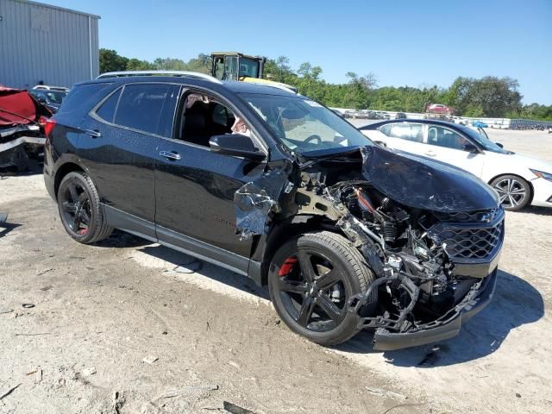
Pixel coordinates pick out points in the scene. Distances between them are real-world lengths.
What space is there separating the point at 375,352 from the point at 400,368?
24 centimetres

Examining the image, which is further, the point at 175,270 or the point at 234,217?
the point at 175,270

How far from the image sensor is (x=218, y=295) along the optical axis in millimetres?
4152

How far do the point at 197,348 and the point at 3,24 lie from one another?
26.2 m

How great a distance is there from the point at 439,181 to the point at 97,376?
273 centimetres

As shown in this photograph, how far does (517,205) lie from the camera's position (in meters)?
8.33

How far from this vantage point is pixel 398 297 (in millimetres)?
3059

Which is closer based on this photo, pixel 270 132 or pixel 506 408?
pixel 506 408

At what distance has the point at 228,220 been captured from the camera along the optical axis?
11.9 feet

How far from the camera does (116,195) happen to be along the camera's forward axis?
4535mm

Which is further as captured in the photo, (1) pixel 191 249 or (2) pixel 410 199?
(1) pixel 191 249

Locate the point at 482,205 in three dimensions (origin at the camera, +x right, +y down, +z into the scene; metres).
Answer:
(1.50, -0.01, 3.23)

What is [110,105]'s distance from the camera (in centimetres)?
468

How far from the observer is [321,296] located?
3248 millimetres

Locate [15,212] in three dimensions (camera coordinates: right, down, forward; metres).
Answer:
(-3.69, 0.08, 6.32)

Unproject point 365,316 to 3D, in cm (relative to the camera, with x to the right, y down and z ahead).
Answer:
(61, 74, 303)

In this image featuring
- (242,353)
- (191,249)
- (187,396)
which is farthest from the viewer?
(191,249)

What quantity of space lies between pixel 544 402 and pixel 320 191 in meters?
2.03

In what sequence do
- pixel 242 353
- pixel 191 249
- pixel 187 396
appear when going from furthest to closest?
1. pixel 191 249
2. pixel 242 353
3. pixel 187 396

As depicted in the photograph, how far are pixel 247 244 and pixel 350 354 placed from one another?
3.78 feet

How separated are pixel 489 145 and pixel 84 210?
24.7 ft

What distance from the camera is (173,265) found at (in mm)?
4789

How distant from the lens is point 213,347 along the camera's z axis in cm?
329
